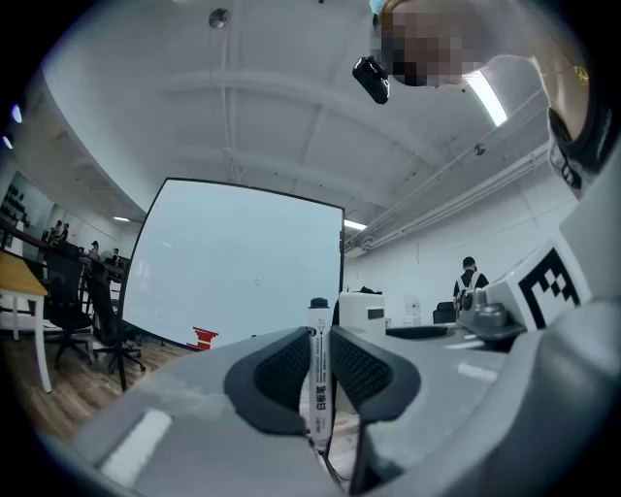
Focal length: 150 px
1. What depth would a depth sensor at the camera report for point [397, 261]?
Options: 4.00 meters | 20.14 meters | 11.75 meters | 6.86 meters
4.00 meters
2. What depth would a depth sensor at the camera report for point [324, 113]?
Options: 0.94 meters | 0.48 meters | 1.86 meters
1.86 meters
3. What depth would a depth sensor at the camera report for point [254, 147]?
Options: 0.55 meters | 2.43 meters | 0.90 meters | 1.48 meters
2.43 meters
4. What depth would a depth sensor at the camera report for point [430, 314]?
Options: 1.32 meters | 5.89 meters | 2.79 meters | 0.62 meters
2.79 meters
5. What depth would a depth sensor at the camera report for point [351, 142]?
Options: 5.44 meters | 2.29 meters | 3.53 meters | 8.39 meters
2.29 meters
